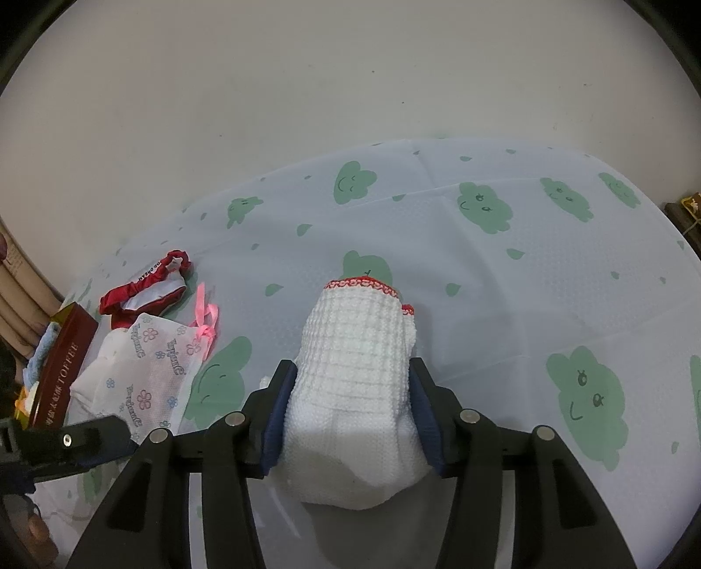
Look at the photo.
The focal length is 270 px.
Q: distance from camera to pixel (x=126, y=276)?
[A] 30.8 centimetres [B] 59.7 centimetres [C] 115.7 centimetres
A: [A]
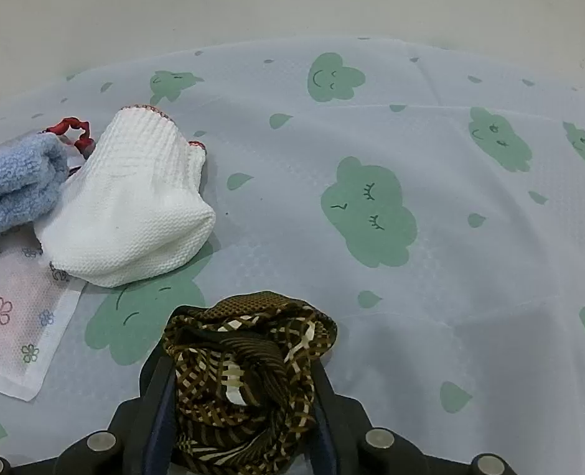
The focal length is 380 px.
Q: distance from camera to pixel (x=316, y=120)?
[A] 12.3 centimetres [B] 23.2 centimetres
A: [B]
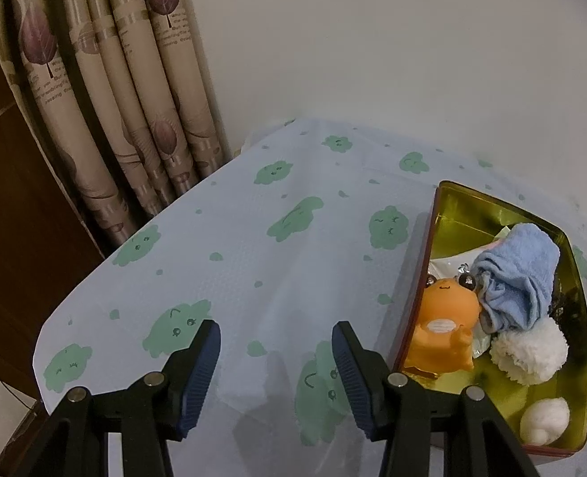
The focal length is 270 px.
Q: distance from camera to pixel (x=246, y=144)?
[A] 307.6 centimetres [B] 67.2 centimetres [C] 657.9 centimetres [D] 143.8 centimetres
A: [B]
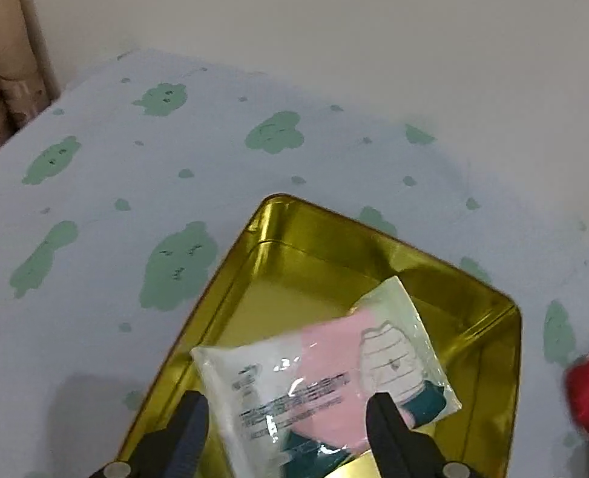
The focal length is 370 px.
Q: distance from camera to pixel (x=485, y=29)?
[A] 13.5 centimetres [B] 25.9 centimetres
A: [B]
